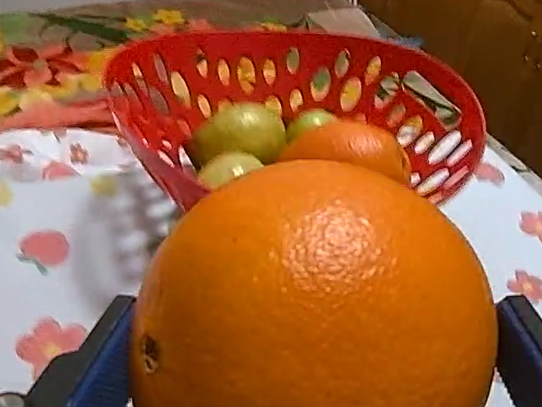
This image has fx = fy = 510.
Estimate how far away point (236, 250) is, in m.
0.088
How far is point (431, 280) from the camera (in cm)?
8.8
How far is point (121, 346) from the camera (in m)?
0.095
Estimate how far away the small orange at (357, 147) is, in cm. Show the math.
Real size: about 6.7 cm
Endpoints: (300, 137), (406, 157)
Apparent size = sqrt((406 - 300)^2 + (157 - 137)^2) = 108 px
Depth = focal length * real size / apparent size = 510 * 6.7 / 108 = 31.6 cm
